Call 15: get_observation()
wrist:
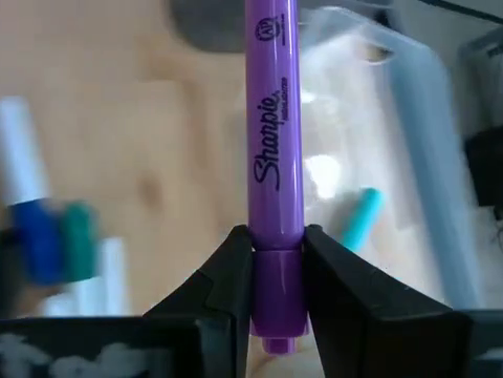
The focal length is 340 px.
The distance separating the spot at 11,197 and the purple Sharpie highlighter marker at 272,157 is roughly 129 mm.
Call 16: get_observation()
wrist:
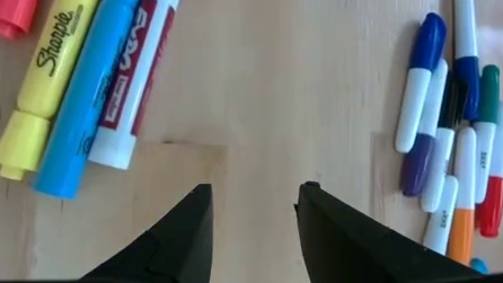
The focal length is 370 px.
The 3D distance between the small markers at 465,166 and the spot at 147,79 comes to 190 mm.
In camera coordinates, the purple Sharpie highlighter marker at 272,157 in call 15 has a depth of 100 mm.
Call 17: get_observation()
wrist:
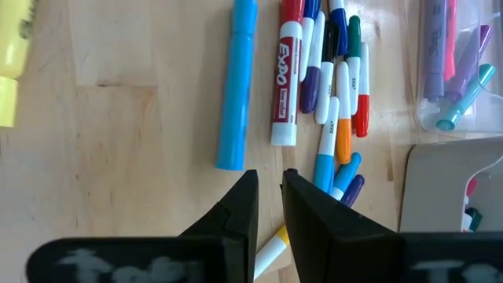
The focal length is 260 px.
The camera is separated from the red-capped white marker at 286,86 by 185 mm.
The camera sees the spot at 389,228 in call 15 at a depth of 329 mm.
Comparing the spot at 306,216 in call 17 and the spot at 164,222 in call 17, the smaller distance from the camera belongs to the spot at 306,216 in call 17.
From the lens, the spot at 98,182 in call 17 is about 145 mm away.
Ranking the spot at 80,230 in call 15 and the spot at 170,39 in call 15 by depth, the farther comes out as the spot at 170,39 in call 15.
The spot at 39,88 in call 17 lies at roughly 134 mm from the camera.
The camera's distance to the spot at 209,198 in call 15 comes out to 225 mm.
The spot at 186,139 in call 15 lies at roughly 221 mm from the camera.
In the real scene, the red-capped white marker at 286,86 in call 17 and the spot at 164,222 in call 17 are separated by 122 mm, point to point.
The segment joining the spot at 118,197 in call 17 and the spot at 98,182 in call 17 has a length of 14 mm.
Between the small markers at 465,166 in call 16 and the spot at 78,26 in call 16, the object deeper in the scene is the small markers at 465,166 in call 16.
